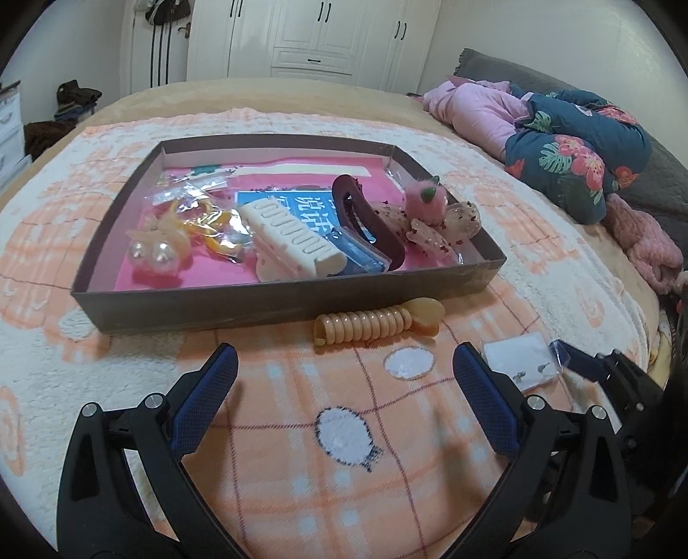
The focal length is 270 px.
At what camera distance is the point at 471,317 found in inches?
7.30

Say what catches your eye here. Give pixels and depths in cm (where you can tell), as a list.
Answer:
- white earring card [520, 359]: 14.7 cm
- shallow brown box [241, 308]: 13.0 cm
- beige spiral hair tie [374, 325]
- dark red clip [366, 219]: 20.7 cm
- orange-and-white fleece blanket [327, 452]: 10.2 cm

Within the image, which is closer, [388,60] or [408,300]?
[408,300]

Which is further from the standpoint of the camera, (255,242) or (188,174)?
(188,174)

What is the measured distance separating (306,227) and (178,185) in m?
0.136

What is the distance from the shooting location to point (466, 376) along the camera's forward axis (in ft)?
0.309

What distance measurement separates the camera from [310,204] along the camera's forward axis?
0.783 ft

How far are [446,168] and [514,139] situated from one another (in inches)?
16.86

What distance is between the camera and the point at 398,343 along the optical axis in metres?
0.158

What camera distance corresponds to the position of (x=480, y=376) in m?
0.083

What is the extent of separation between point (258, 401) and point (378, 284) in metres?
0.090

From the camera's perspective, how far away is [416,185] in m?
0.212

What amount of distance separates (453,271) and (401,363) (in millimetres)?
69

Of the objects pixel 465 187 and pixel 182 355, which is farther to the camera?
pixel 465 187

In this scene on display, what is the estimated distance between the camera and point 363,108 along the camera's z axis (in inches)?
28.98

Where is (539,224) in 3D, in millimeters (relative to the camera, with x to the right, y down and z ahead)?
(334, -85, 358)

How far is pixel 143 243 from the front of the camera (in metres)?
0.137

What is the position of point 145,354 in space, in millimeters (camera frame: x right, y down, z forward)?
(-112, 45, 113)
